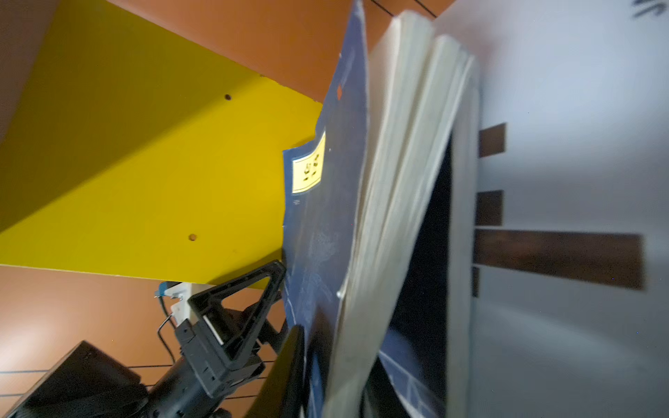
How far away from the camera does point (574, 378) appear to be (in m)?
0.06

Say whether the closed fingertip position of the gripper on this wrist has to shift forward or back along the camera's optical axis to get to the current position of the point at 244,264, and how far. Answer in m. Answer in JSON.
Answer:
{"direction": "forward", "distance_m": 0.130}

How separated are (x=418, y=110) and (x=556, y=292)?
0.205 ft

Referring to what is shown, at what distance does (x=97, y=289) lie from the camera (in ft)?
1.51

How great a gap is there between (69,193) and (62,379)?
128 mm

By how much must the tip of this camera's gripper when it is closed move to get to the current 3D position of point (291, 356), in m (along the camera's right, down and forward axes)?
(-0.010, -0.005, -0.020)

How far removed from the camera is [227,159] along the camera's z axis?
8.82 inches

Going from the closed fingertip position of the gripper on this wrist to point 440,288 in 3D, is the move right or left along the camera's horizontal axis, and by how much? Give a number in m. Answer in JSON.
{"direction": "right", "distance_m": 0.044}

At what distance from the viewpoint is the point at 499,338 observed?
0.08 m

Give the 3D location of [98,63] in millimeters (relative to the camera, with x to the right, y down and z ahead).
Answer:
(-181, -104, 186)

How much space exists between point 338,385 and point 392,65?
0.274 feet

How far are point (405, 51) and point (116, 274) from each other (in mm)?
237

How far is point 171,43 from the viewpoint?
0.21 m

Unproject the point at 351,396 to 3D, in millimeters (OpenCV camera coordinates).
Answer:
(7, 50, 65)

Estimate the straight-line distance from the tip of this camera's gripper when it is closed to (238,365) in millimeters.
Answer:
126

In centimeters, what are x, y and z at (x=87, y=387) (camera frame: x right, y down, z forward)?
(-18.3, 13.3, 17.9)

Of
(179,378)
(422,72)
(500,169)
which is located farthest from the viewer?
(179,378)

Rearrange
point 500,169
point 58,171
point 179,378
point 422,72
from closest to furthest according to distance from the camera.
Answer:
1. point 422,72
2. point 500,169
3. point 58,171
4. point 179,378

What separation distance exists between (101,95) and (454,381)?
0.926 feet

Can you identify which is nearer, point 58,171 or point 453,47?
point 453,47

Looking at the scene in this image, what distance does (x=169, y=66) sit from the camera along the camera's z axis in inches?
8.17

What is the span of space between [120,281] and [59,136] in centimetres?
42.5

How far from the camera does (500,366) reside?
75 millimetres

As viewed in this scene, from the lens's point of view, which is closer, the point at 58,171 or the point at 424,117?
the point at 424,117

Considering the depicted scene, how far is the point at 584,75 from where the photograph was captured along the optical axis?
0.225 feet

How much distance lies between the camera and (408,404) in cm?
9.2

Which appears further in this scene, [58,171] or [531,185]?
[58,171]
